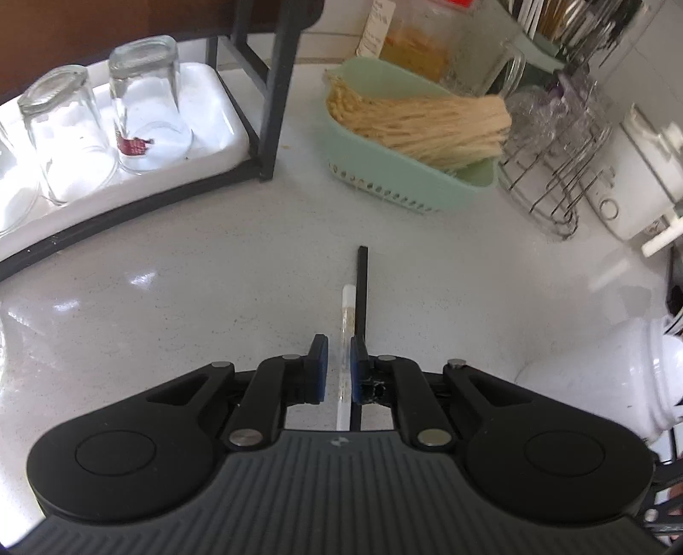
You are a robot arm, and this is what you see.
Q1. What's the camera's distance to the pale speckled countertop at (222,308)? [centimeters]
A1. about 17.0 centimeters

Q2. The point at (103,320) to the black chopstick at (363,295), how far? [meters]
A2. about 0.160 meters

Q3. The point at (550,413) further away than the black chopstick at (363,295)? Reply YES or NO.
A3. NO

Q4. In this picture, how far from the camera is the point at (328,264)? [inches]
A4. about 8.0 inches

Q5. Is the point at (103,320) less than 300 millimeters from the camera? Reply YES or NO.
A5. YES

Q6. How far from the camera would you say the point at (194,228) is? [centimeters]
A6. about 18.6 centimeters

